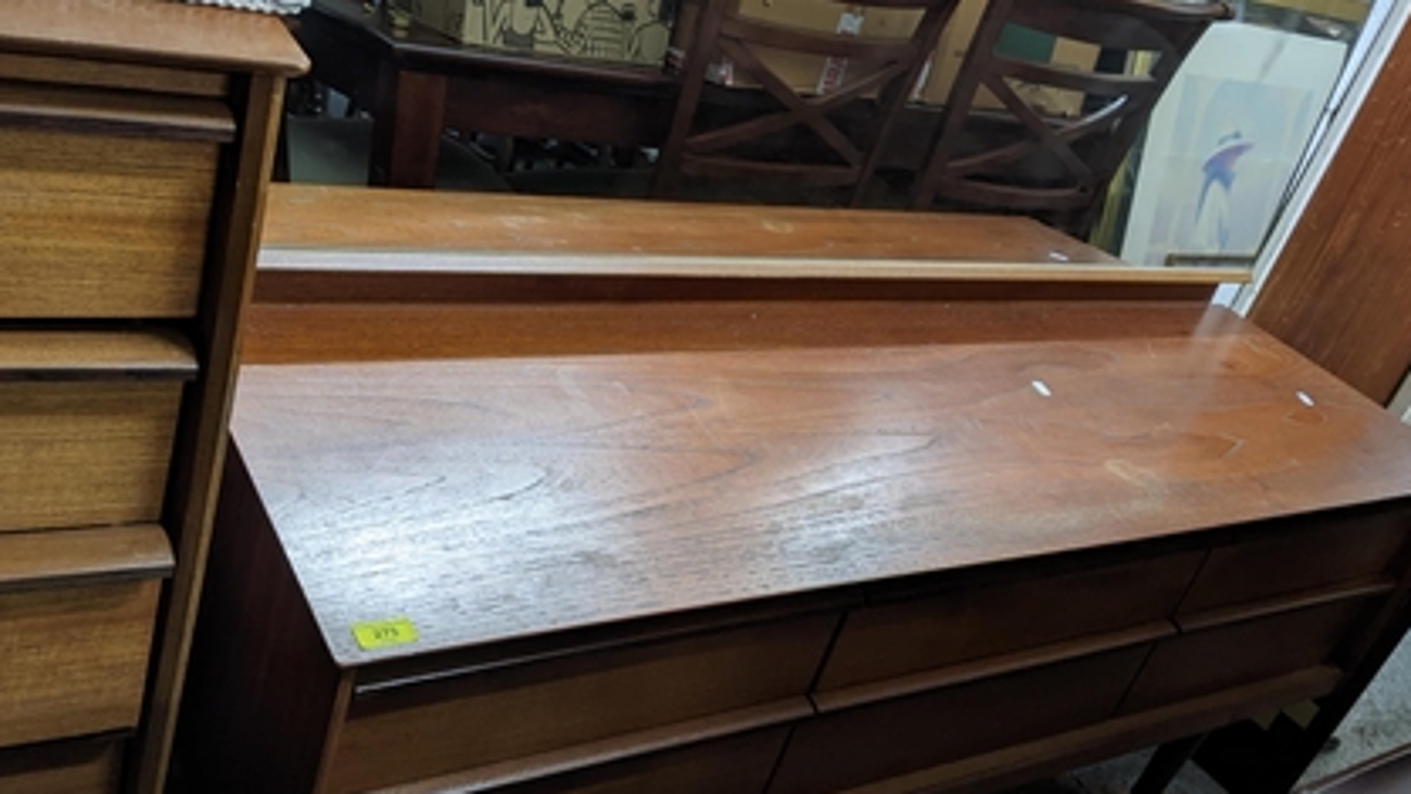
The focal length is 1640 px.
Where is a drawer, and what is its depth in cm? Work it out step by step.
Location: (572, 701)
Edges: (335, 755), (828, 640)
Apparent size = sqrt((828 - 335)^2 + (755 - 640)^2) = 506 px
Physical size: about 43.0 cm
Distance = focal length * physical size / apparent size = 1640 * 43.0 / 506 = 139.4 cm
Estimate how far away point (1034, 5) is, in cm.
210.6
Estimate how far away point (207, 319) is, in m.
1.134
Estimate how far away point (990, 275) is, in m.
2.150
